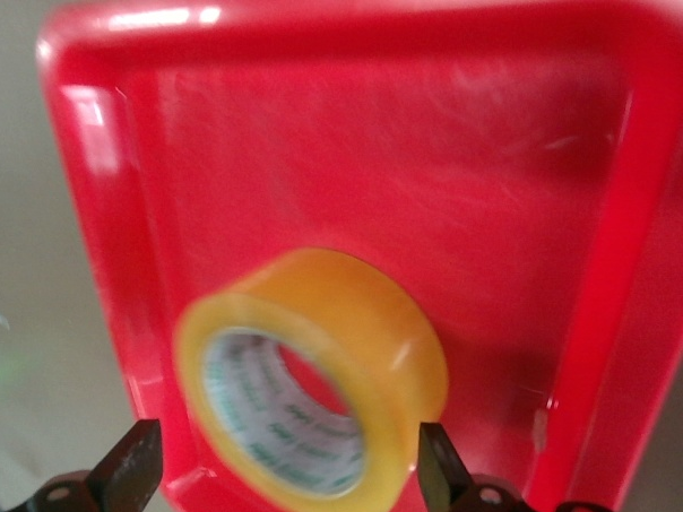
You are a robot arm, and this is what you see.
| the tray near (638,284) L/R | Right. |
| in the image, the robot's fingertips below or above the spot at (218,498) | Above. |
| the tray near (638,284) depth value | 12 cm. |
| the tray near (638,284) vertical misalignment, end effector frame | Up by 6 cm. |
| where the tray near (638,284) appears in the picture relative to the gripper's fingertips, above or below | Above. |
